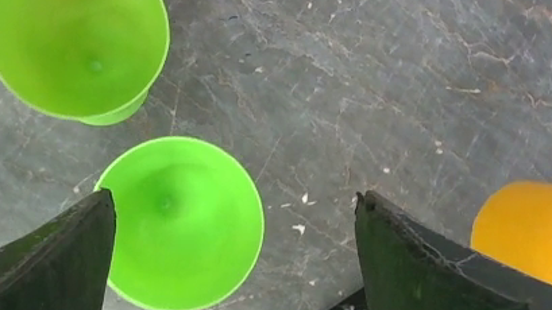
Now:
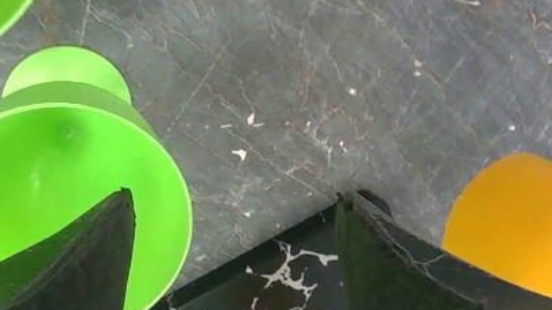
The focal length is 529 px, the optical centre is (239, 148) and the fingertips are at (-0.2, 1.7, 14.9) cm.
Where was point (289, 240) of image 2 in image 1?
[351, 302]
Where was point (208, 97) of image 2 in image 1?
[268, 182]
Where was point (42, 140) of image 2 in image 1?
[146, 210]
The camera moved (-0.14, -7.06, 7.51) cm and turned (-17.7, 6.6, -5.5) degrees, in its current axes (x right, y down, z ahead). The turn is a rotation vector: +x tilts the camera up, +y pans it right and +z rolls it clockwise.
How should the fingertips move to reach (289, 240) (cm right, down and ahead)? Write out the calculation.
Same point in image 1: (351, 302)
Lens distortion: small
Corrected for the turn = (351, 302) rotated by (17.7, -6.6, 5.5) degrees = (278, 140)
Parallax in y = 140 - 240 = -100 px
Pixels from centre = 140 - 148 = -8 px
Depth = (focal length * move down - pixels from centre * move ahead) / parallax = (529 * (-7.06) - (-8) * 7.51) / (-100) = (-3734.74 - (-60.08)) / (-100) = -3674.66 / (-100) = 36.7 cm
Right of the camera = (x - centre x) * depth / focal length = (289 - 239) * 36.7 / 529 = 3.5 cm
Down from the camera = (y - centre y) * depth / focal length = (240 - 148) * 36.7 / 529 = 6.4 cm
Offset = (right, down, depth) - fingertips = (3.5, 6.4, 36.7) - (-0.2, 1.7, 14.9) = (3.7, 4.7, 21.8) cm
If I closed now, would that point be between the fingertips? no
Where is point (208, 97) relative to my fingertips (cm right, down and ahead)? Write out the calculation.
Same point in image 1: (268, 182)
Lens distortion: small
Corrected for the turn = (268, 182) rotated by (17.7, -6.6, 5.5) degrees = (211, 16)
Parallax in y = 16 - 97 = -81 px
Pixels from centre = 16 - 148 = -132 px
Depth = (focal length * move down - pixels from centre * move ahead) / parallax = (529 * (-7.06) - (-132) * 7.51) / (-81) = (-3734.74 - (-991.32)) / (-81) = -2743.42 / (-81) = 33.9 cm
Right of the camera = (x - centre x) * depth / focal length = (208 - 239) * 33.9 / 529 = -2.0 cm
Down from the camera = (y - centre y) * depth / focal length = (97 - 148) * 33.9 / 529 = -3.3 cm
Offset = (right, down, depth) - fingertips = (-2.0, -3.3, 33.9) - (-0.2, 1.7, 14.9) = (-1.8, -5.0, 19.0) cm
If I closed now, would that point be between the fingertips? no
